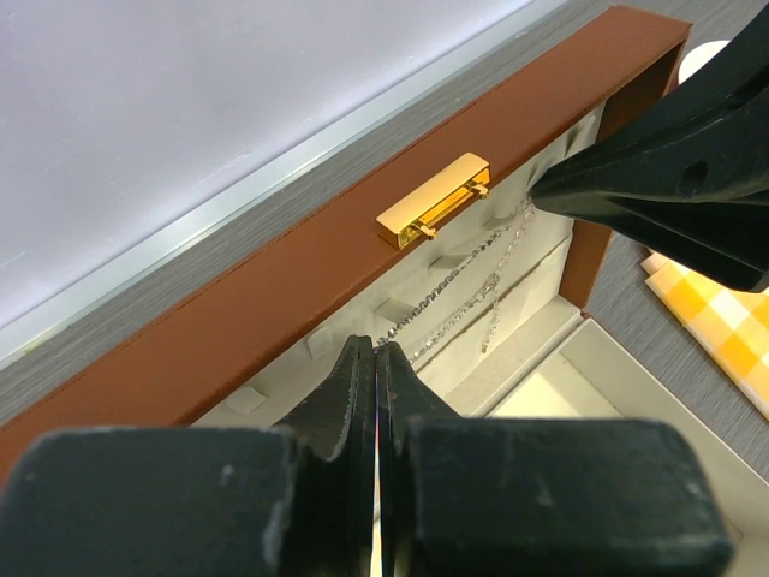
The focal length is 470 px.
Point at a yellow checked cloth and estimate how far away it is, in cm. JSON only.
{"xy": [727, 319], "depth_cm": 35.2}
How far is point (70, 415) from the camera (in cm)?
10.3
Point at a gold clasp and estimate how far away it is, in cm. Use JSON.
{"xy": [463, 180], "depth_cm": 11.7}
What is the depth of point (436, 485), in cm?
3.2
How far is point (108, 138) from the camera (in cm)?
28.4
